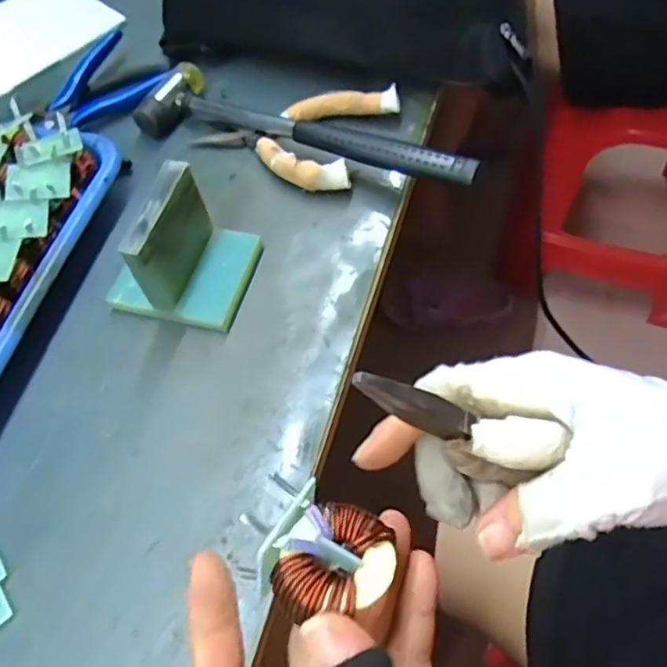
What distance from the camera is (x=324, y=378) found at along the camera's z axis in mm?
340

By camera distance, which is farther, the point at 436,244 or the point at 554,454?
the point at 436,244

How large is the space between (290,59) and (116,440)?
0.30 meters

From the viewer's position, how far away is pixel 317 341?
35.3 cm

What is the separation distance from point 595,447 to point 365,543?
0.09 meters

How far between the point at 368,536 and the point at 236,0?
1.358ft

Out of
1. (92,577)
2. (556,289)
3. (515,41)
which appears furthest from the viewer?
(556,289)

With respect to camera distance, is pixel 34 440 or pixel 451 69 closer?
pixel 34 440

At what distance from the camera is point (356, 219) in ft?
1.30

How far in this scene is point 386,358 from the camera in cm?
120.8

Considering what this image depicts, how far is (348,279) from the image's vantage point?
0.37 metres

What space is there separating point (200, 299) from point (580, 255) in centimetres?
93.7

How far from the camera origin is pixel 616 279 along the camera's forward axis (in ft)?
3.78

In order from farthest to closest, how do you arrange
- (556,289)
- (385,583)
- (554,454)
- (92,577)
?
(556,289) > (92,577) > (554,454) > (385,583)

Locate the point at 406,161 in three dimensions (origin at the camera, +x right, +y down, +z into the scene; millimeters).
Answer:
(45, -107, 380)

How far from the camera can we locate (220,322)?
14.17 inches

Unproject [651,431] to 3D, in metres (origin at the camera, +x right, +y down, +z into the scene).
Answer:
(0.114, 0.035, 0.224)

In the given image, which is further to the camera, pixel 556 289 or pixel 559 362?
pixel 556 289

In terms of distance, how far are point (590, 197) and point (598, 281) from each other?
35.5cm

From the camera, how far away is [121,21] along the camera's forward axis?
0.54 meters

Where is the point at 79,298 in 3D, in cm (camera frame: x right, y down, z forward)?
(-15.3, -2.1, 38.1)

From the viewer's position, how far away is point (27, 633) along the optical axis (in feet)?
0.96

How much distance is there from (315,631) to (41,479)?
0.20 metres
